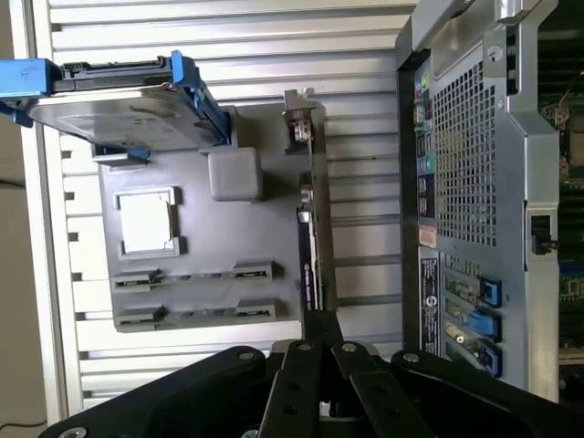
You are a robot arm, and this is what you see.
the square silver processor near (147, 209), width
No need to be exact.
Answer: 5 cm.
